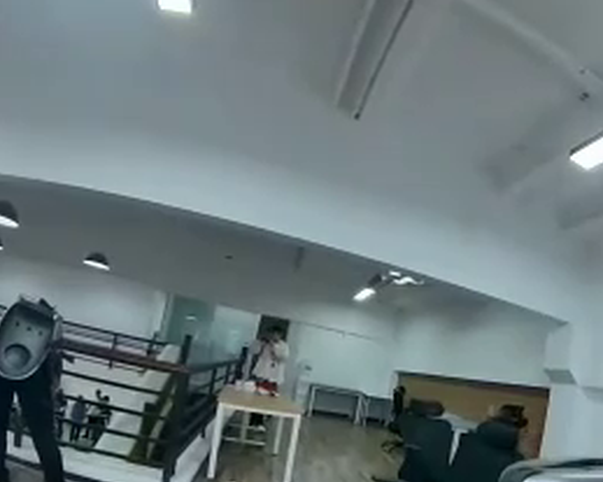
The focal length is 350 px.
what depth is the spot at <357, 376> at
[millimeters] Close to 5334 mm.
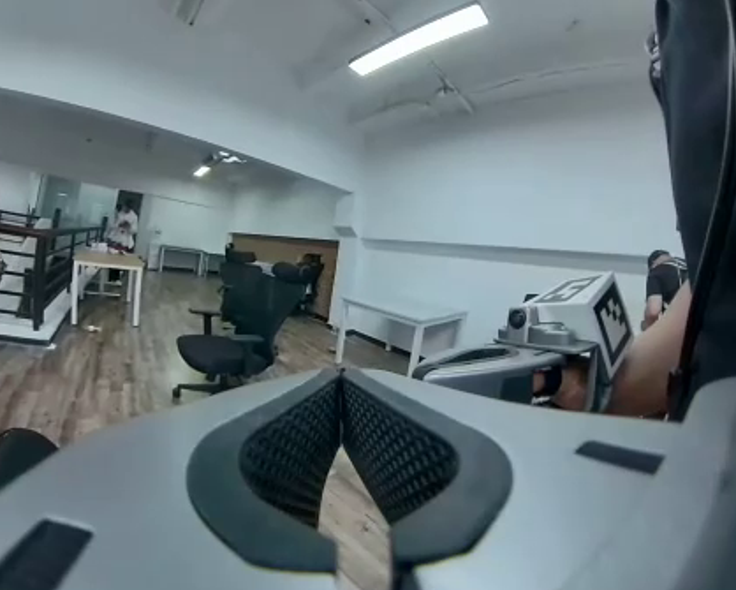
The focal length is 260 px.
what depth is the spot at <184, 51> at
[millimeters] Close to 1575 mm.
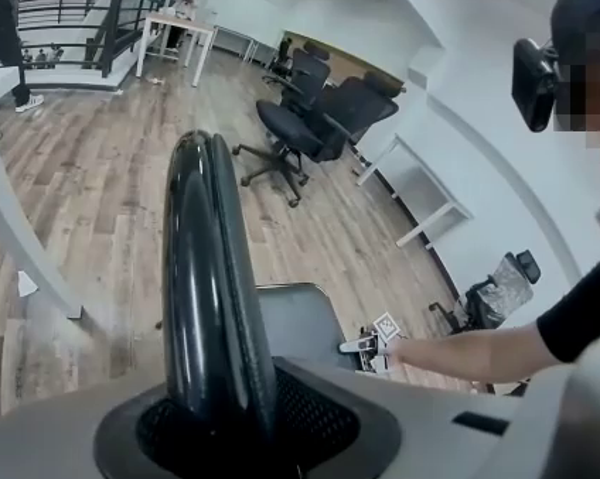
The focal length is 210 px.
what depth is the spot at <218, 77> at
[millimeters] Close to 2941 mm.
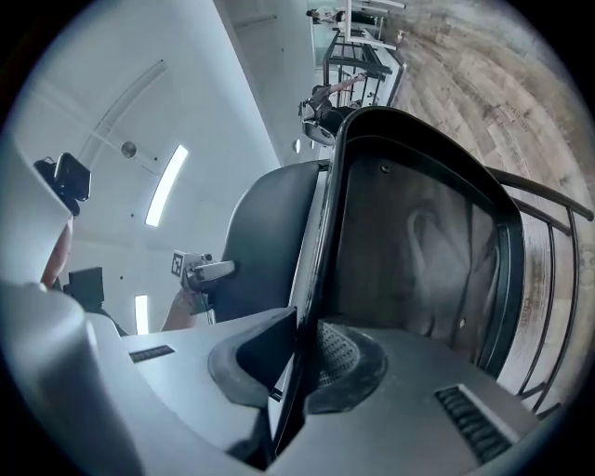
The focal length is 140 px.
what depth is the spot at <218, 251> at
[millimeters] Close to 3895 mm.
